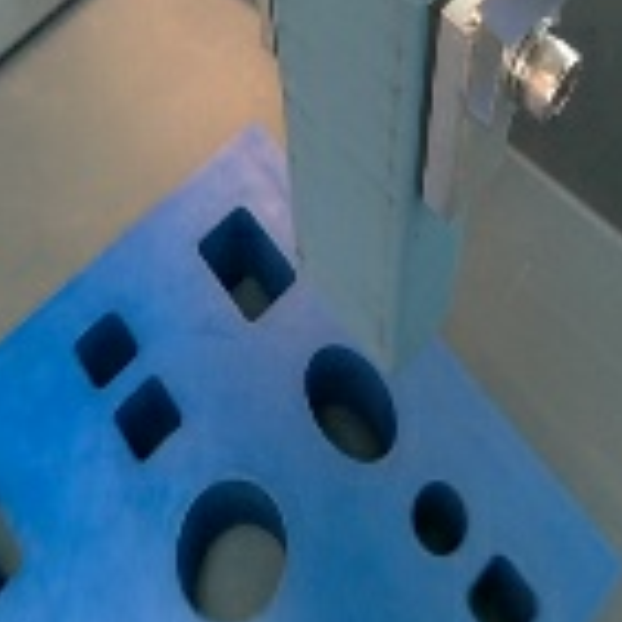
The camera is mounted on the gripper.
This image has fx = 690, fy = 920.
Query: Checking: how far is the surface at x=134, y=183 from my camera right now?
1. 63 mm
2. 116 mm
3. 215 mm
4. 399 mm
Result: 4
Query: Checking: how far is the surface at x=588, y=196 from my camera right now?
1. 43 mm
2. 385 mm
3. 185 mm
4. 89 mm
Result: 2
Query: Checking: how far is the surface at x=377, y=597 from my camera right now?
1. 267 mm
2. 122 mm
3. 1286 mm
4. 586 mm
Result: 1
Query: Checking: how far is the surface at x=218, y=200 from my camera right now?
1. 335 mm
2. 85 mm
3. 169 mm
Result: 1
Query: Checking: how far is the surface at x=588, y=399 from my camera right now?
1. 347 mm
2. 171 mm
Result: 1
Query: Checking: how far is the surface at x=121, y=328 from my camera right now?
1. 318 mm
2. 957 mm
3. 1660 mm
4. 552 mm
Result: 1
